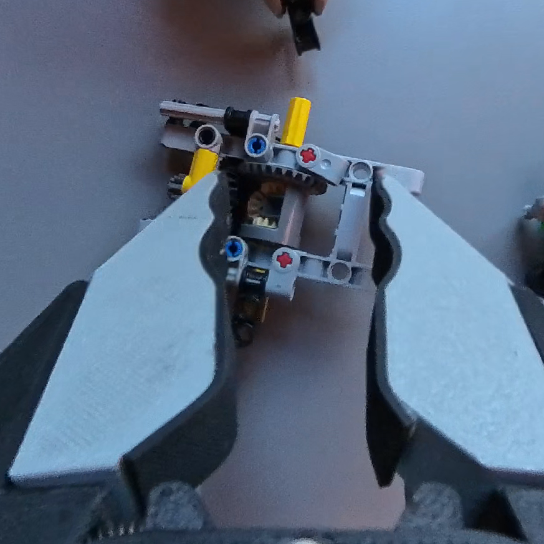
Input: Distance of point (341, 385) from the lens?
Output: 7 in
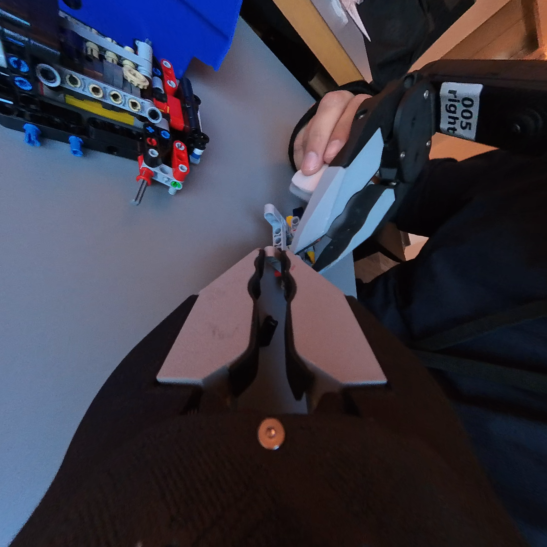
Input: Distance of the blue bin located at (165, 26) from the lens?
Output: 6 in
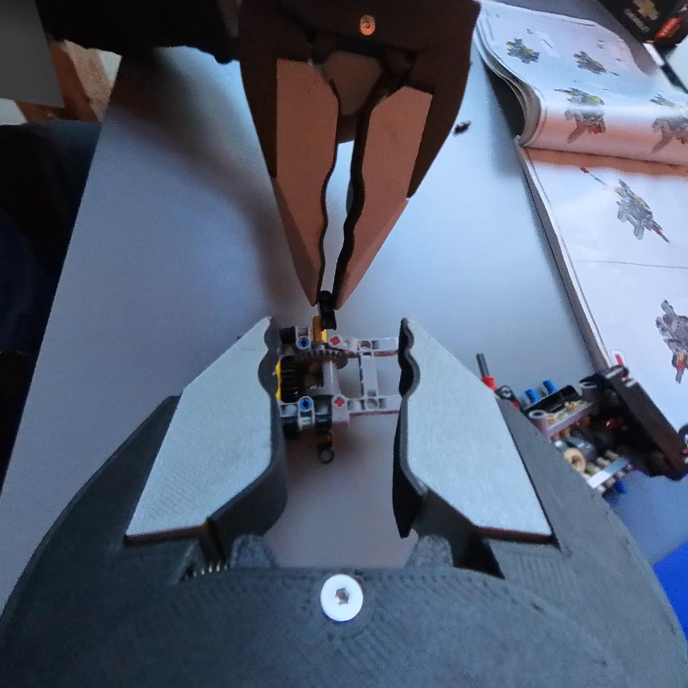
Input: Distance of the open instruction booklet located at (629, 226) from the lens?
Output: 12 in
